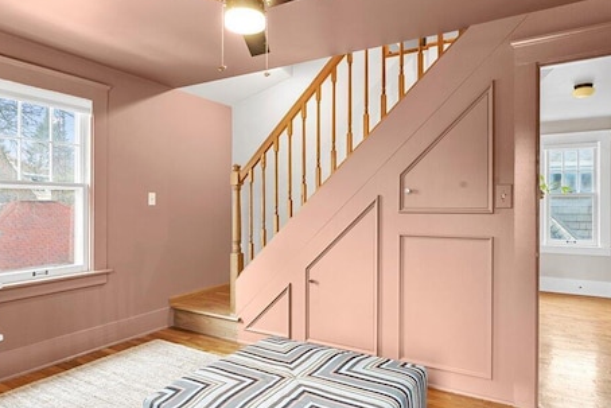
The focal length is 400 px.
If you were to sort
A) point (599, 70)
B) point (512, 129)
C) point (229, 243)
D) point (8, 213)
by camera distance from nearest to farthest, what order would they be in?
point (512, 129) < point (8, 213) < point (599, 70) < point (229, 243)

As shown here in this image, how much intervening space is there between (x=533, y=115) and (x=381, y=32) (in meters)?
1.08

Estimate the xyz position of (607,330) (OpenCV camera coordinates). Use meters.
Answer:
(2.93, 1.22, 3.85)

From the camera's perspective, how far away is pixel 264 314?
346 cm

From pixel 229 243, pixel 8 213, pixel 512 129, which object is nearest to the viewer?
pixel 512 129

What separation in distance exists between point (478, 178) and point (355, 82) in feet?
7.00

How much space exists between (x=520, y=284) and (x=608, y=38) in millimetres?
1465

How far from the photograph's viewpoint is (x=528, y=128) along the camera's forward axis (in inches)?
93.7

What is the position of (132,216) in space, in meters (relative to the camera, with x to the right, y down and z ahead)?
(-1.58, 0.11, 3.71)

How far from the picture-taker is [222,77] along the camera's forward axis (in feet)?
11.6

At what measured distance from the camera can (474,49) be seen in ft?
8.39

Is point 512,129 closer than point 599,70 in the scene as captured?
Yes

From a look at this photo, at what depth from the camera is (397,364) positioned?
2160mm

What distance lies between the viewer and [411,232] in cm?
279

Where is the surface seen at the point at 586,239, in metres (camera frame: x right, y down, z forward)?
(3.78, 0.47, 5.36)

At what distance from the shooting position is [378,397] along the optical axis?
5.80 ft

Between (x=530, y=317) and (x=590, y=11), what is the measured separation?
1.78m

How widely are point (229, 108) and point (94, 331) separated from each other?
112 inches

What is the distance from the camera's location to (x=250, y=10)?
1711 mm

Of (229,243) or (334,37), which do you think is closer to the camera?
(334,37)

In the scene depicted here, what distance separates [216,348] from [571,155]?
17.2 feet

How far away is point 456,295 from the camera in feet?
8.70

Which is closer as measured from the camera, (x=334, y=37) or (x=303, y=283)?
(x=334, y=37)
